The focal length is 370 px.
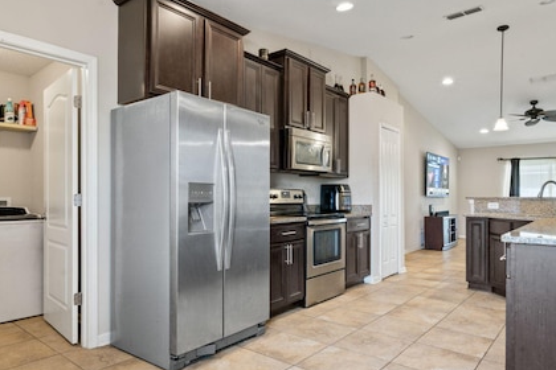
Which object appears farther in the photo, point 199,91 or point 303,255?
point 303,255

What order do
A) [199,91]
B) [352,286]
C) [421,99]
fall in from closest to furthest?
[199,91]
[352,286]
[421,99]

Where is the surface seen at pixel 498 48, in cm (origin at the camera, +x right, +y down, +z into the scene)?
(314, -193, 553)

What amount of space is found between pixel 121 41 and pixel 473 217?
14.4 ft

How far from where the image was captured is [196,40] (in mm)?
3079

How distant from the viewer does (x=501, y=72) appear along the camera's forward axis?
21.2ft

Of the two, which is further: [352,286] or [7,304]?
[352,286]

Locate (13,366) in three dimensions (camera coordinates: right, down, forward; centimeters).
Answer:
(-181, 124, 242)

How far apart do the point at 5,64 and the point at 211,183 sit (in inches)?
122

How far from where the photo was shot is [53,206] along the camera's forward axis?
125 inches

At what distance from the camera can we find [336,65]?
543 cm

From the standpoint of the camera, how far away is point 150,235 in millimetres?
2558

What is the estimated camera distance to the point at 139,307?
260cm

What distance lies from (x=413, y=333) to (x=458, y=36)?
3.87 meters

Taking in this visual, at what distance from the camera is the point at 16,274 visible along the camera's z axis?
11.2 feet

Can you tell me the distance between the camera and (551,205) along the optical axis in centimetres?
437

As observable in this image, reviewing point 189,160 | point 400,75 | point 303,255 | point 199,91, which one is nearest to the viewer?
point 189,160

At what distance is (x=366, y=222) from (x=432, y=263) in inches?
98.2

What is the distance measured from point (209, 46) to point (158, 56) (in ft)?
1.72

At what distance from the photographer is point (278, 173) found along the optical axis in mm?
4471

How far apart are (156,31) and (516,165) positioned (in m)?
11.6

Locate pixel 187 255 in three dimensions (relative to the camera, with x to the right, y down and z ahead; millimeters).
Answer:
(-611, 480, 2456)
